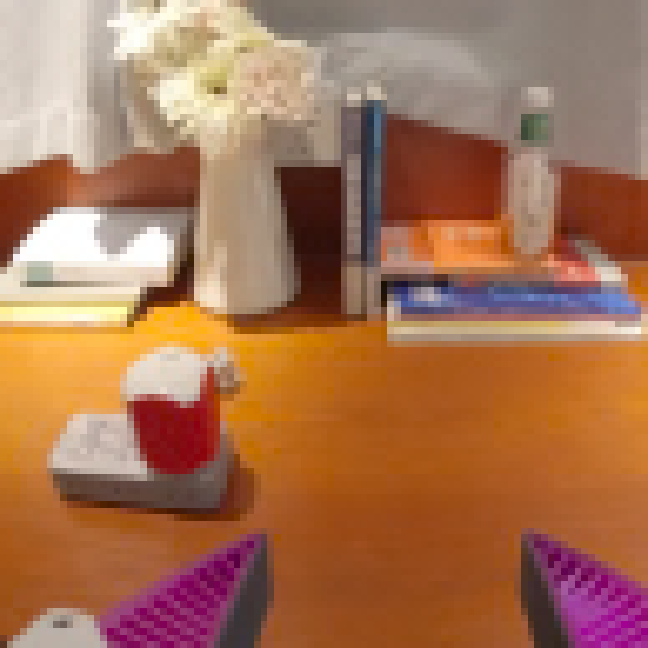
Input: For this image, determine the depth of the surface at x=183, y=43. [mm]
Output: Approx. 522 mm
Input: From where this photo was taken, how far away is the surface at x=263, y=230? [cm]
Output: Approx. 64.9 cm
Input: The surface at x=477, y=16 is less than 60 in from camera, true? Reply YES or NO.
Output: YES
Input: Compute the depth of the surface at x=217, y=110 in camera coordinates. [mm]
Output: Approx. 513 mm
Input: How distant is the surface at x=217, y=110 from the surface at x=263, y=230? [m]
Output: Approx. 0.168 m
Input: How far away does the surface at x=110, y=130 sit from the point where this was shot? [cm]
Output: Approx. 62.5 cm
